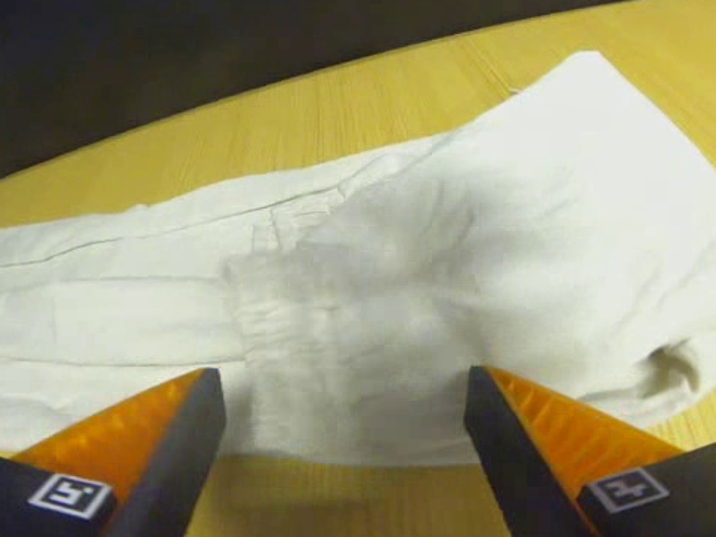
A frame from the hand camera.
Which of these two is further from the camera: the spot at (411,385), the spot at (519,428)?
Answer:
The spot at (411,385).
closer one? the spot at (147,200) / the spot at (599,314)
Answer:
The spot at (599,314).
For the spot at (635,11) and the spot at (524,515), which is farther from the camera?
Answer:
The spot at (635,11).
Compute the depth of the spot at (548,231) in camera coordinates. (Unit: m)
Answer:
0.190 meters.
